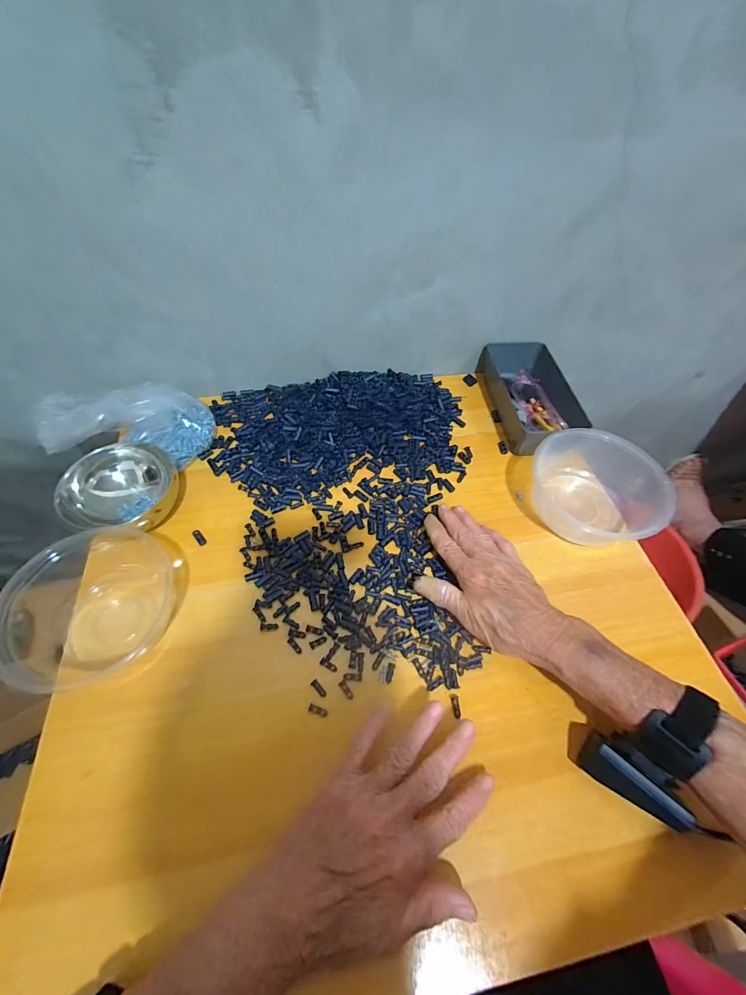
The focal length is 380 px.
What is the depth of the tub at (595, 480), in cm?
43.7
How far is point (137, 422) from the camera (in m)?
0.435
